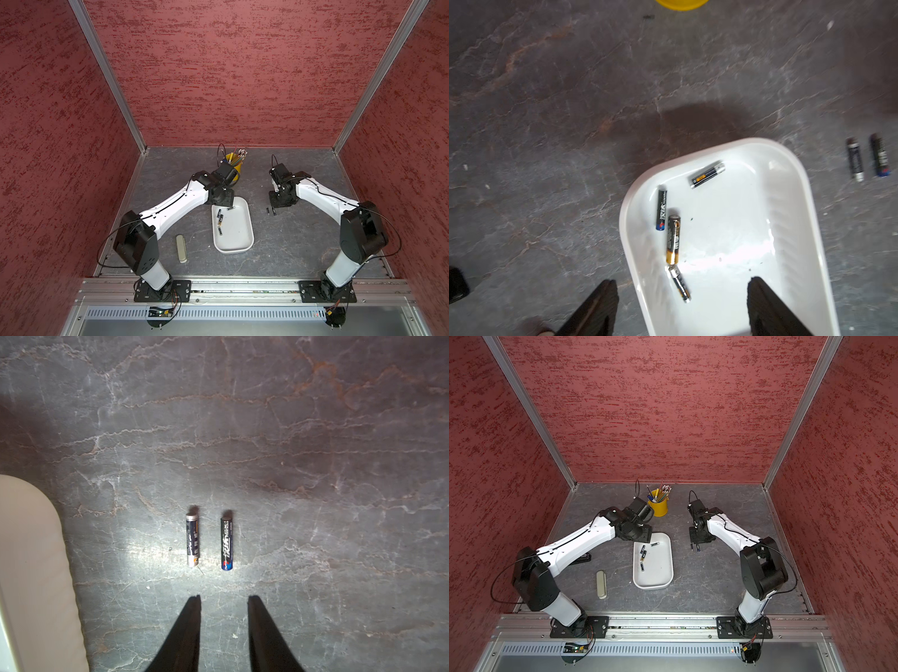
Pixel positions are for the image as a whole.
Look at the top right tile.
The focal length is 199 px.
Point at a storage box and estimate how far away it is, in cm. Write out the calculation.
Pixel: (795, 214)
Opposite edges: (632, 280), (821, 240)
Span in the image = √((821 − 632)² + (280 − 240)²) = 193 px
Physical span ≈ 16.4 cm
Distance = focal length × physical span ÷ span in the image = 199 × 16.4 ÷ 193 = 16.9 cm
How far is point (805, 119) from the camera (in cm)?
23.0
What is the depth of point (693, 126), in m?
0.224
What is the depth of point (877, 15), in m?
0.224
